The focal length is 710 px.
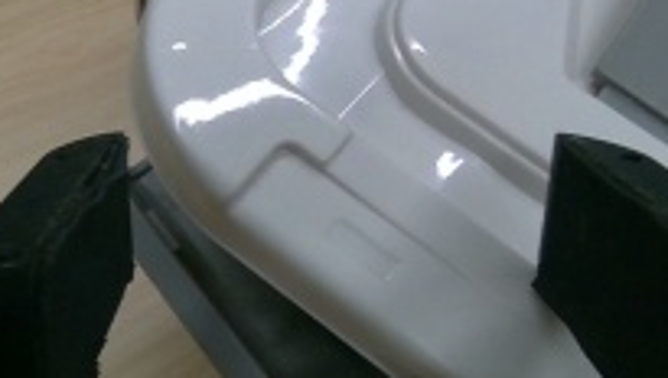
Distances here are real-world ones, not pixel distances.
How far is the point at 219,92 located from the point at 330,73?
0.032 metres

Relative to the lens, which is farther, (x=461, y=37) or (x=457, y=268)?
(x=461, y=37)

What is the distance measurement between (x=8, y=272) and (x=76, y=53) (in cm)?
22.8

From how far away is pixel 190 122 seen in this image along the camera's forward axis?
107 millimetres

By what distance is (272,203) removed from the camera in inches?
4.01

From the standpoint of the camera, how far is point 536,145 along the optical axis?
0.131 metres

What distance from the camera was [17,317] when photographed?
0.067m

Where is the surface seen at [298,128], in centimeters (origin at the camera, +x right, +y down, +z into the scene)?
(-0.6, -1.0, 11.3)

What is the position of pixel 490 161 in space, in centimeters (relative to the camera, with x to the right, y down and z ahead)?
(2.8, -0.5, 12.9)

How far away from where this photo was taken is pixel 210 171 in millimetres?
101

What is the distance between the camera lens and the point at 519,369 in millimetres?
97

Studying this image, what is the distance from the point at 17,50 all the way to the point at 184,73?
0.188 m

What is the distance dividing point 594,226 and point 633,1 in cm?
10.7

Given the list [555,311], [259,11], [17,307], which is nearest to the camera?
[17,307]

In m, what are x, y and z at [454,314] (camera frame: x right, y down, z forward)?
(0.016, 0.017, 0.100)

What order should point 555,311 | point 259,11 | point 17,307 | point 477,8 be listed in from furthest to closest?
point 477,8, point 259,11, point 555,311, point 17,307

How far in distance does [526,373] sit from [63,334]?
0.059 m

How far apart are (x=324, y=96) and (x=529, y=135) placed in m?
0.038

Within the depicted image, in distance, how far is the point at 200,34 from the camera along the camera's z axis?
119 mm

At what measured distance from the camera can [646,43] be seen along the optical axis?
169 millimetres

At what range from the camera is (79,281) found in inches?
3.06

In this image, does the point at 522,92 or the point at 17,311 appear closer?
the point at 17,311

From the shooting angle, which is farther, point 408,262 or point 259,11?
point 259,11
